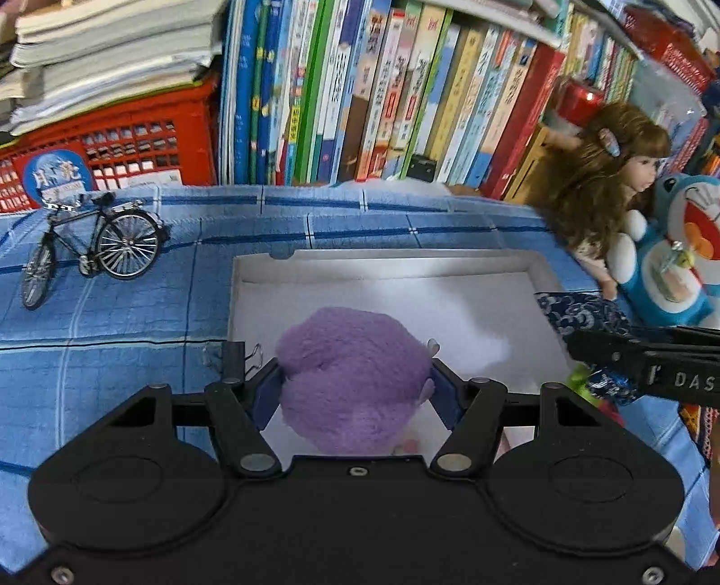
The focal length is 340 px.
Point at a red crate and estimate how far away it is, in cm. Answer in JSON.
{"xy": [113, 149], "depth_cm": 23.1}
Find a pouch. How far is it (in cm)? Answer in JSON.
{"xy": [581, 315], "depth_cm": 17.7}
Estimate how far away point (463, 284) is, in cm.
29.6
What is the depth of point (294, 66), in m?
0.248
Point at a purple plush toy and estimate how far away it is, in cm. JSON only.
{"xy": [356, 378], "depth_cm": 12.3}
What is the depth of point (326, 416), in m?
0.120
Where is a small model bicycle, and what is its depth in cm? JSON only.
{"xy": [95, 248], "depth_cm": 23.4}
